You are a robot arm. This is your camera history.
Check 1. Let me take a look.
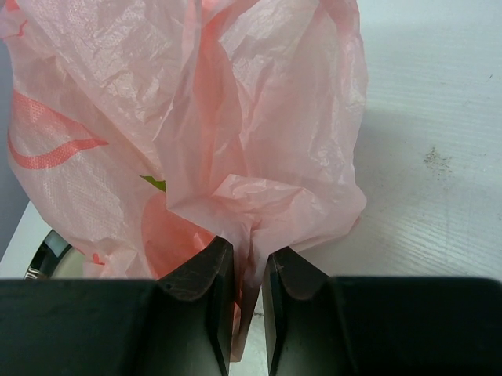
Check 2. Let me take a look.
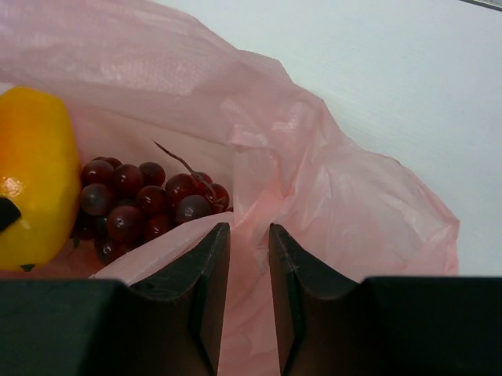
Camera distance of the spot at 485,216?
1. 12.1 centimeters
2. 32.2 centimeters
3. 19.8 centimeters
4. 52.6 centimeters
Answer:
3.
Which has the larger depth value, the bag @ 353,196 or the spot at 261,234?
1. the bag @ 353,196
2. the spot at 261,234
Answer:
1.
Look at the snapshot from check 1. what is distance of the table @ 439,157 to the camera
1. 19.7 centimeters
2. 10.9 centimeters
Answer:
1.
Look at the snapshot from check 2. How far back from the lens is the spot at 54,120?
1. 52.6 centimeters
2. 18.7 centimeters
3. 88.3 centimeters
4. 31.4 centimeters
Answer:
2.
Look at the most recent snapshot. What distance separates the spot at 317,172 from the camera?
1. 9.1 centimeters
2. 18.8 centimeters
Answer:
2.
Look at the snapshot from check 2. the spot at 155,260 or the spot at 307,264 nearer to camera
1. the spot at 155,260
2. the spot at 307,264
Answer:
2.
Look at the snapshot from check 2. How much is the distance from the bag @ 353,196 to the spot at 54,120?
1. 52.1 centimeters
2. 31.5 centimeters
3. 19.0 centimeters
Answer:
3.
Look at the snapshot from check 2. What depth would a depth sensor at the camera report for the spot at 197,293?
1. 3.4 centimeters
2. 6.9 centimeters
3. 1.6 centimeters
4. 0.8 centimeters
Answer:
2.
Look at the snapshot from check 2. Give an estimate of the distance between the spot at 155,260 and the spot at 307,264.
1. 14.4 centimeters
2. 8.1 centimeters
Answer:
2.
